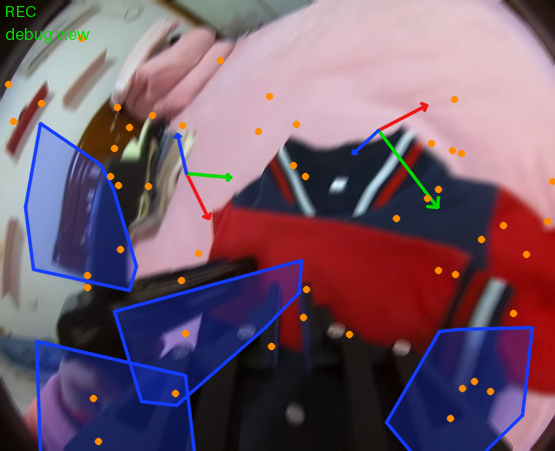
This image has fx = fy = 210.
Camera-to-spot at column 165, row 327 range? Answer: 10.9 centimeters
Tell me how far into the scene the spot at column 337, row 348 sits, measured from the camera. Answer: 7.3 centimeters
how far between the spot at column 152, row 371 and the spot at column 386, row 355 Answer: 9.1 centimeters
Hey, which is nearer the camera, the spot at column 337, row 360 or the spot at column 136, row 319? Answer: the spot at column 337, row 360
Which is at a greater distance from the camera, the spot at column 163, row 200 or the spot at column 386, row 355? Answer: the spot at column 163, row 200
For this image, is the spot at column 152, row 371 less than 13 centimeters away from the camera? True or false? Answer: true
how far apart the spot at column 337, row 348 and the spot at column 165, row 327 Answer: 10.3 centimeters
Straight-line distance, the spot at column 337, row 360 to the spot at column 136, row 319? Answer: 10.6 centimeters
